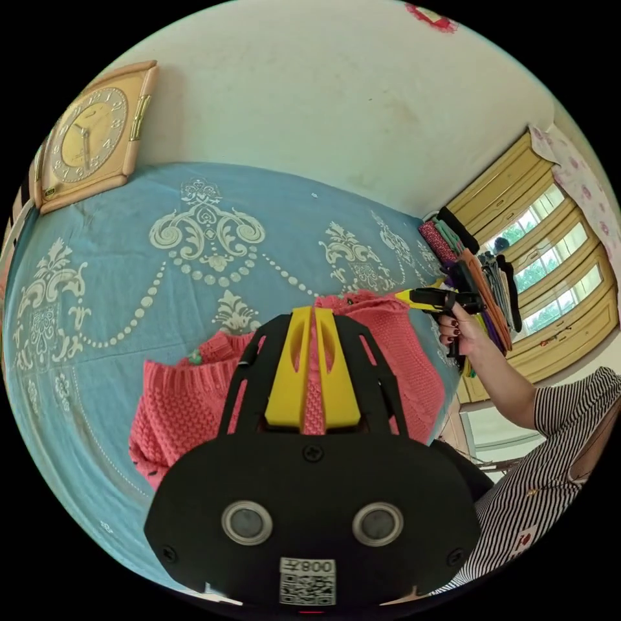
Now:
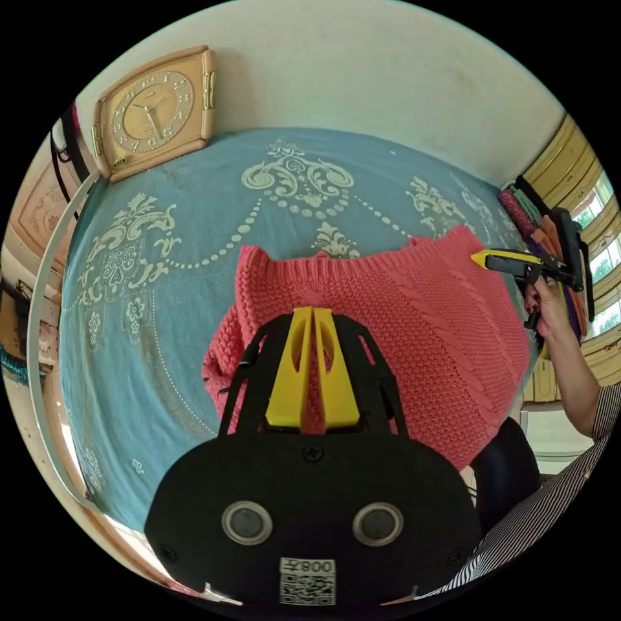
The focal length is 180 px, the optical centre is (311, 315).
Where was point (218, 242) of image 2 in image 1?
[123, 317]
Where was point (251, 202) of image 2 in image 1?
[155, 267]
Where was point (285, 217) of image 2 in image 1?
[187, 286]
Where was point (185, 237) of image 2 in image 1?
[94, 308]
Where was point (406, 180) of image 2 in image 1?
[322, 228]
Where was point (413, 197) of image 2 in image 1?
[326, 247]
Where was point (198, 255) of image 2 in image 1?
[106, 332]
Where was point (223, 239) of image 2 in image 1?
[128, 313]
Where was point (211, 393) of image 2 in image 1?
[143, 474]
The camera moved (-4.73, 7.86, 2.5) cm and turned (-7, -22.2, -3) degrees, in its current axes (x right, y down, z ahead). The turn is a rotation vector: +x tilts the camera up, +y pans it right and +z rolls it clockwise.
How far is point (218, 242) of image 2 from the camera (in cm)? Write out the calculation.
In image 1: (123, 317)
Lens distortion: too large to triangulate
Depth ~ 25.2 cm
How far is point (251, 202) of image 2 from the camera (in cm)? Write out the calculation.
In image 1: (155, 267)
Lens distortion: too large to triangulate
Depth ~ 28.6 cm
